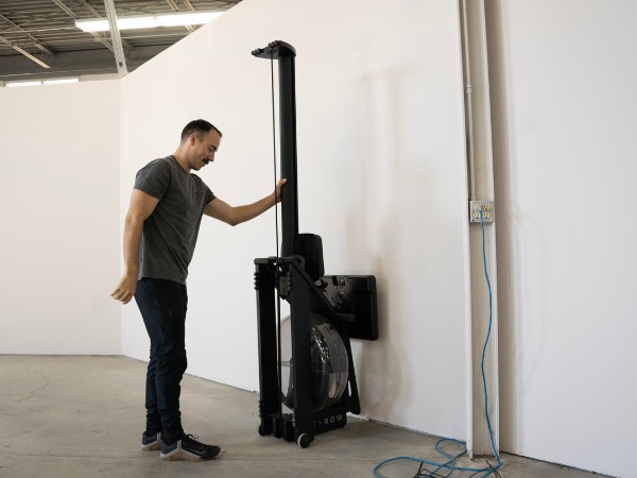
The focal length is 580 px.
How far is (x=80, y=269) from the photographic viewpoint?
5.43 metres

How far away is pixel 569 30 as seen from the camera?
2.11m

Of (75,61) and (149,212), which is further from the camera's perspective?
(75,61)

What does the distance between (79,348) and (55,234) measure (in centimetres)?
110

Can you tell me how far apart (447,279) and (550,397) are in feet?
1.99

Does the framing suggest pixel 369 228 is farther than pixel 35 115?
No

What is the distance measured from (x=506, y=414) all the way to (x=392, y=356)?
599mm

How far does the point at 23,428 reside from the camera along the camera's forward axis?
109 inches

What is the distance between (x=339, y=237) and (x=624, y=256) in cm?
140

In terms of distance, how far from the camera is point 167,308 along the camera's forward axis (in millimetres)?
2276

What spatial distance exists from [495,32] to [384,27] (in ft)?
2.00

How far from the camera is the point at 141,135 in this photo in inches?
199

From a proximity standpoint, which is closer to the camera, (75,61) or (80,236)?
(80,236)

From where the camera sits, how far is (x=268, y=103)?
11.6ft

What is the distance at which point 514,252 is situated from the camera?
2.23m

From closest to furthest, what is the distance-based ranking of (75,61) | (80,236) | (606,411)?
(606,411), (80,236), (75,61)

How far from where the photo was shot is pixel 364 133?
2869mm

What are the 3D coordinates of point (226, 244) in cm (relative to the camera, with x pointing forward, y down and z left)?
(386, 4, 61)

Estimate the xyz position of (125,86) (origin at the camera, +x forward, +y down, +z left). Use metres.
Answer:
(5.35, -1.41, 1.78)

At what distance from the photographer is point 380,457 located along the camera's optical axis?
2.25 meters

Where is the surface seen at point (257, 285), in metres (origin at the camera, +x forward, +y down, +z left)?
(2.61, 0.21, 0.28)

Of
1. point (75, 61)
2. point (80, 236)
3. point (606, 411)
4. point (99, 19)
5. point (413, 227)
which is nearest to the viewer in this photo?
point (606, 411)

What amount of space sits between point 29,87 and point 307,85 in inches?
147
